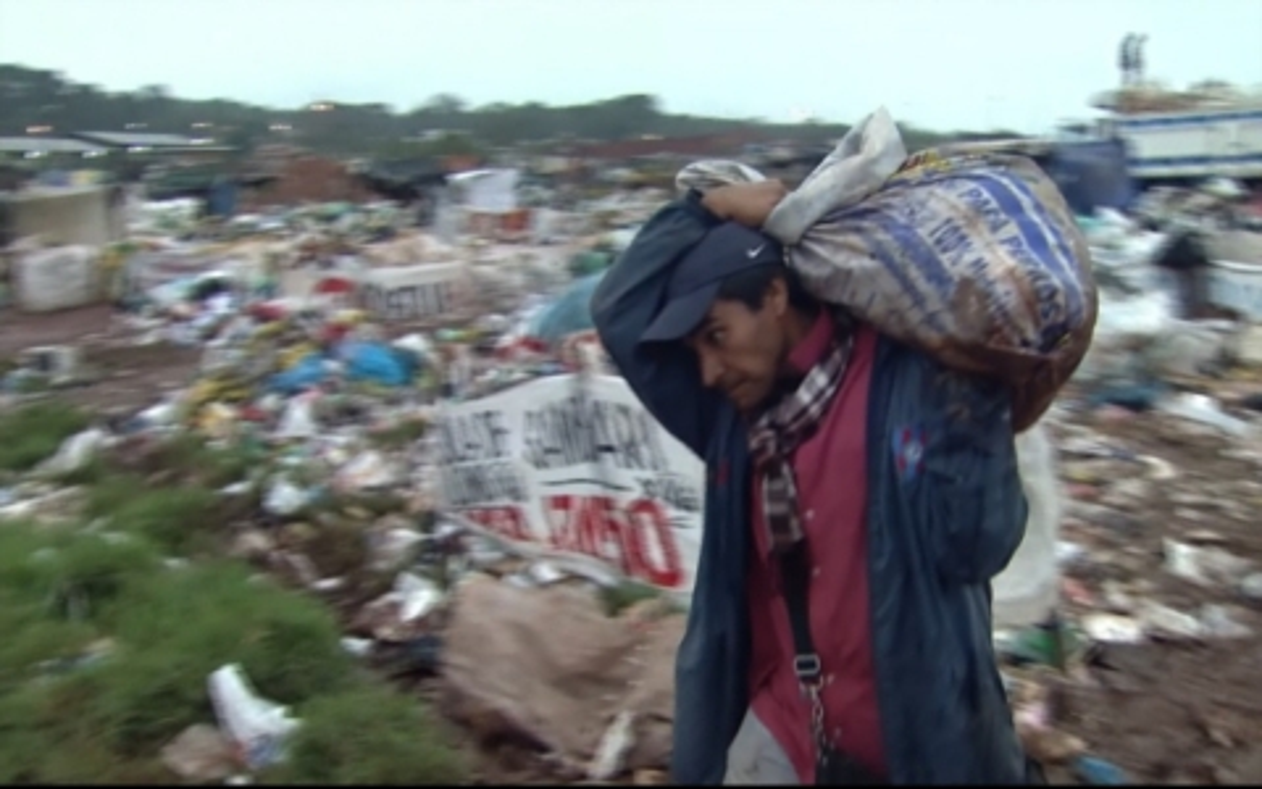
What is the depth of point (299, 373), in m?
7.89
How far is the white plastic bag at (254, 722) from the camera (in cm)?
334.0
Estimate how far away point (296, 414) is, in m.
7.23
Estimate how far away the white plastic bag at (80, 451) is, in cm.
698.0
